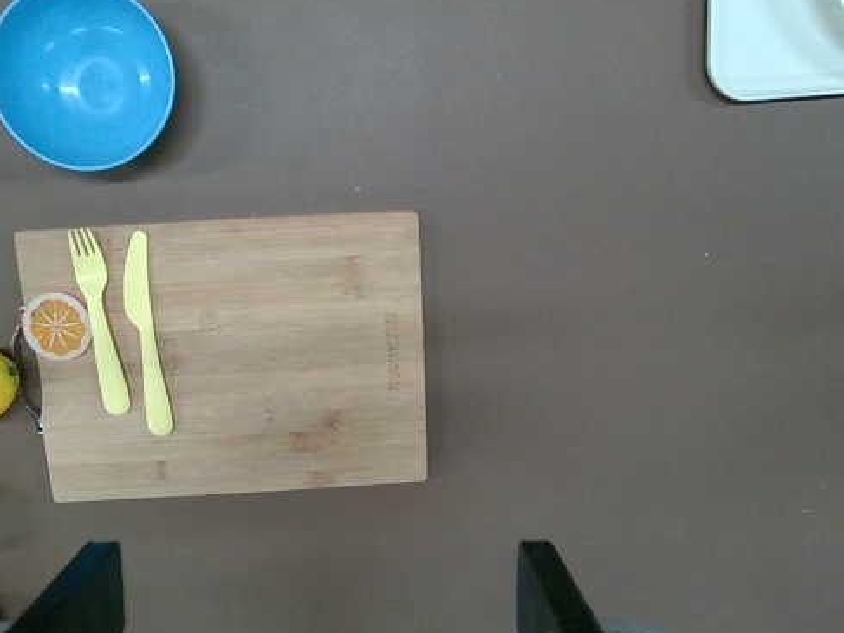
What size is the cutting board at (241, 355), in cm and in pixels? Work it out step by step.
Real size ≈ 32.4 cm
Edge pixels: (38, 366), (421, 346)
Size in pixels = √((421 - 38)² + (366 - 346)²) = 384 px
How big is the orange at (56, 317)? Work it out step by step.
Real size ≈ 5.7 cm
Edge pixels: (56, 292), (56, 359)
Size in pixels = 359 - 292 = 67 px
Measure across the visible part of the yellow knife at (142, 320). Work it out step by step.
Real size ≈ 16.8 cm
Edge pixels: (130, 239), (160, 434)
Size in pixels = √((160 - 130)² + (434 - 239)²) = 197 px
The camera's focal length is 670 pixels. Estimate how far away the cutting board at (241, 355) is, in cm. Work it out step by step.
Depth = focal length × real size / size in pixels = 670 × 32.4 / 384 = 56.5 cm
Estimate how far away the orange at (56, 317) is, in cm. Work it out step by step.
Depth = focal length × real size / size in pixels = 670 × 5.7 / 67 = 57.0 cm
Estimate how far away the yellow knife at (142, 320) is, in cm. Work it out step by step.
Depth = focal length × real size / size in pixels = 670 × 16.8 / 197 = 57.1 cm
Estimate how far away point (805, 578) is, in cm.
64.0
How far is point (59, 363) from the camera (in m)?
0.565
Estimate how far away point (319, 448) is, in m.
0.589
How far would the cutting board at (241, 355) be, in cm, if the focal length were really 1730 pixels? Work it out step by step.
Depth = focal length × real size / size in pixels = 1730 × 32.4 / 384 = 146.0 cm
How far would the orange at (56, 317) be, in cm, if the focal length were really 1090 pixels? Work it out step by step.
Depth = focal length × real size / size in pixels = 1090 × 5.7 / 67 = 92.7 cm
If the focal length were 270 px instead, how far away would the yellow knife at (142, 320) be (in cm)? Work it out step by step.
Depth = focal length × real size / size in pixels = 270 × 16.8 / 197 = 23.0 cm
